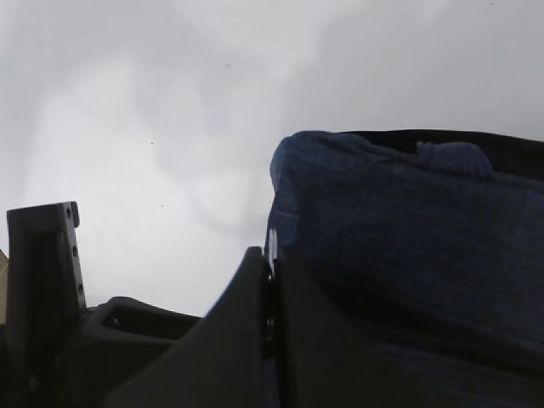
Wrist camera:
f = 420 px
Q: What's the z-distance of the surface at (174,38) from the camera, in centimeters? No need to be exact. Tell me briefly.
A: From where the picture was taken, the surface at (174,38) is about 43 cm away.
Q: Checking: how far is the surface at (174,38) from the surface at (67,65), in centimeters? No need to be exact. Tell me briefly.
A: The surface at (174,38) and the surface at (67,65) sit about 13 cm from each other.
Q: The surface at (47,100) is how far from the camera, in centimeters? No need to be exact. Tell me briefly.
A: In camera coordinates, the surface at (47,100) has a depth of 47 cm.
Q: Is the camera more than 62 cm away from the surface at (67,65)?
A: no
